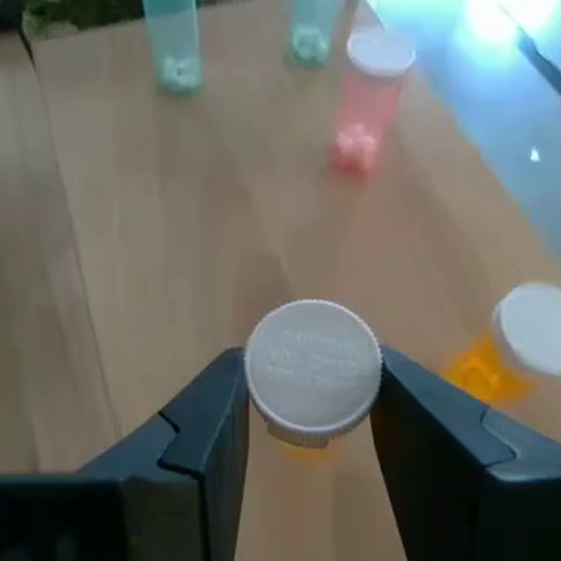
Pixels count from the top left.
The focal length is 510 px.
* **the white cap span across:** 2.6 cm
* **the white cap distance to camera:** 9.4 cm
